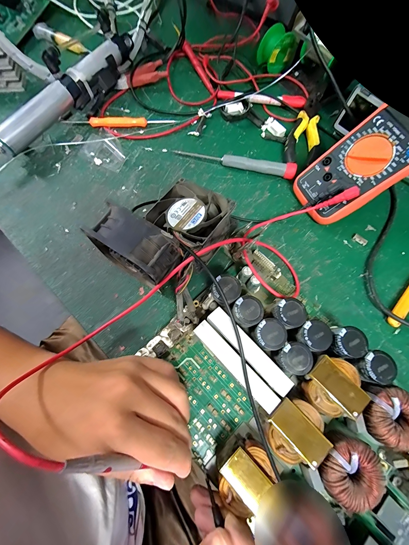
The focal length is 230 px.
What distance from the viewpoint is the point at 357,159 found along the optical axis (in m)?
0.267

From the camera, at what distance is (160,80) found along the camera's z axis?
0.380m

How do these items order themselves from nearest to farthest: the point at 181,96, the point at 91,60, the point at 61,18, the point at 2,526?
1. the point at 2,526
2. the point at 91,60
3. the point at 181,96
4. the point at 61,18

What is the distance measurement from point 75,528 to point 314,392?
0.289 meters

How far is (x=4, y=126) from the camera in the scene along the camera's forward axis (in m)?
0.286

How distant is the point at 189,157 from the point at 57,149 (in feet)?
0.601

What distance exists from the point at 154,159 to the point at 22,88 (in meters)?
0.249

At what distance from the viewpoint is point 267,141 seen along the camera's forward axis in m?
0.350

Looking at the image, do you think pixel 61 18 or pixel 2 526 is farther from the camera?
pixel 61 18

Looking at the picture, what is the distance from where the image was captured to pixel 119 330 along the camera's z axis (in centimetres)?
25.5

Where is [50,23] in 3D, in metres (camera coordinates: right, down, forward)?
(-0.276, -0.448, 0.420)

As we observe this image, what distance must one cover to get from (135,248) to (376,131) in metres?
0.288

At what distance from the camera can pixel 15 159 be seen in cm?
30.7

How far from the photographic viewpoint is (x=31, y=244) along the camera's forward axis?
281 millimetres

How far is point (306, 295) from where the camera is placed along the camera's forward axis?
273mm

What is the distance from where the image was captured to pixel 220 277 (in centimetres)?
24.0

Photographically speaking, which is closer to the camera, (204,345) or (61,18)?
(204,345)

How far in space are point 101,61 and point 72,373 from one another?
407mm

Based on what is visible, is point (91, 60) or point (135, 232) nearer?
point (135, 232)

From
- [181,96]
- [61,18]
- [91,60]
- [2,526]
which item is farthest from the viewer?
[61,18]

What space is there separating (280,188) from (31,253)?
1.077ft

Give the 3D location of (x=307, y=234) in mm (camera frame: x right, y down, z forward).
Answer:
(133, -49, 303)

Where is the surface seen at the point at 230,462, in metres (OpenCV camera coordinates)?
(0.021, 0.154, 0.190)
